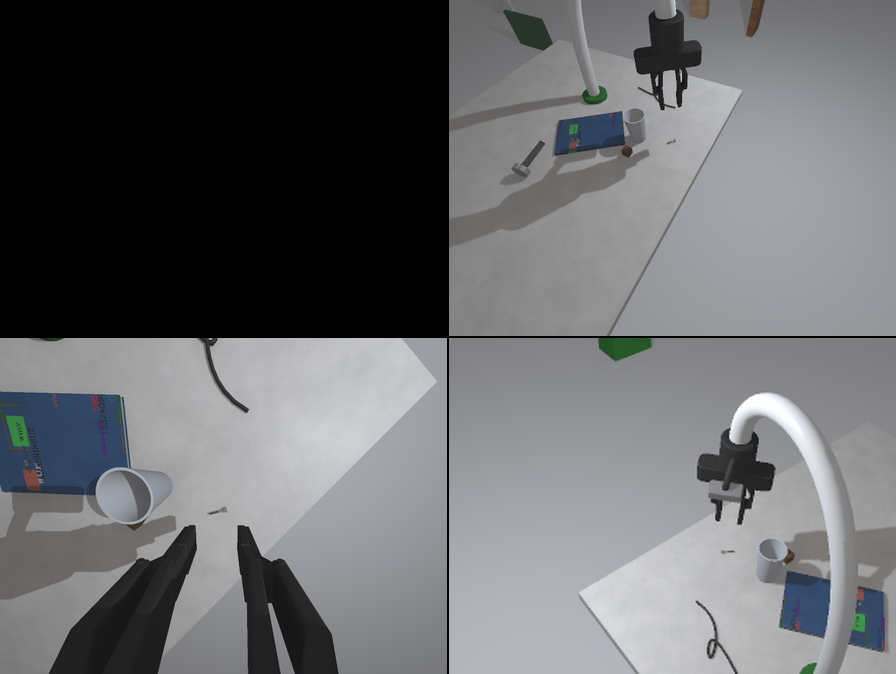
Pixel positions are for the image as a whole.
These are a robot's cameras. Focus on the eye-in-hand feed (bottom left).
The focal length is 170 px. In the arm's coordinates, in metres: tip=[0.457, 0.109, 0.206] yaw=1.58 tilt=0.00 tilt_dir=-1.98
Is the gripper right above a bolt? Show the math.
Bolt: pixel (219, 511)
Where the gripper would land: (221, 502)
Offset right in the picture ≈ -0.004 m
Offset up in the picture ≈ -0.013 m
Picture right, in the arm's axes = (cos(yaw), sin(yaw)) = (cos(1.58), sin(1.58)) = (-0.009, 1.000)
Picture up, in the arm's axes = (-sin(yaw), cos(yaw)) = (-1.000, -0.009)
Move = offset right × picture right + offset up × picture up = -0.004 × (-0.009, 1.000) + (-0.013) × (-1.000, -0.009) = (0.013, -0.004) m
New position = tip + move = (0.457, 0.109) + (0.013, -0.004) = (0.470, 0.105) m
Distance to move = √(0.013² + (-0.004)²) = 0.014 m
Lined up (within 0.02 m)? 0.014 < 0.02, so yes
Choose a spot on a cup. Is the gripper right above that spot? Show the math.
Cup: pixel (132, 494)
Where the gripper would land: (221, 502)
Offset right in the picture ≈ -0.131 m
Offset up in the picture ≈ 0.024 m
Picture right, in the arm's axes = (cos(yaw), sin(yaw)) = (cos(1.58), sin(1.58)) = (-0.009, 1.000)
Picture up, in the arm's axes = (-sin(yaw), cos(yaw)) = (-1.000, -0.009)
Move = offset right × picture right + offset up × picture up = -0.131 × (-0.009, 1.000) + 0.024 × (-1.000, -0.009) = (-0.023, -0.131) m
New position = tip + move = (0.457, 0.109) + (-0.023, -0.131) = (0.434, -0.022) m
Distance to move = √((-0.023)² + (-0.131)²) = 0.133 m
Lined up (within 0.02 m)? 0.133 ≥ 0.02, so no
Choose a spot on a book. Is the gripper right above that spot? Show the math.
Book: pixel (60, 441)
Where the gripper would land: (221, 502)
Offset right in the picture ≈ -0.253 m
Offset up in the picture ≈ 0.101 m
Picture right, in the arm's axes = (cos(yaw), sin(yaw)) = (cos(1.58), sin(1.58)) = (-0.009, 1.000)
Picture up, in the arm's axes = (-sin(yaw), cos(yaw)) = (-1.000, -0.009)
Move = offset right × picture right + offset up × picture up = -0.253 × (-0.009, 1.000) + 0.101 × (-1.000, -0.009) = (-0.099, -0.254) m
New position = tip + move = (0.457, 0.109) + (-0.099, -0.254) = (0.358, -0.145) m
Distance to move = √((-0.099)² + (-0.254)²) = 0.273 m
Lined up (within 0.02 m)? 0.273 ≥ 0.02, so no
